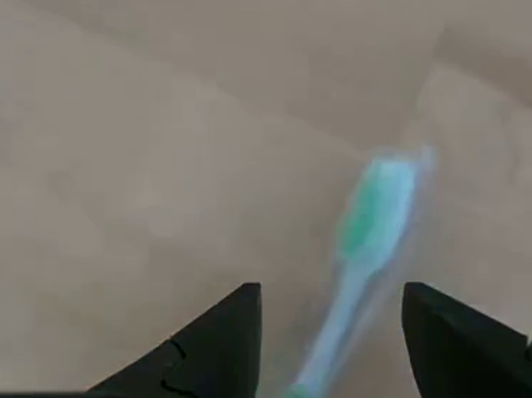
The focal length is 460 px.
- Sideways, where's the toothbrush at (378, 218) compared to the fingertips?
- 1.3 cm right
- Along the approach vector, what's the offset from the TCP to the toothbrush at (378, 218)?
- Approx. 1.9 cm
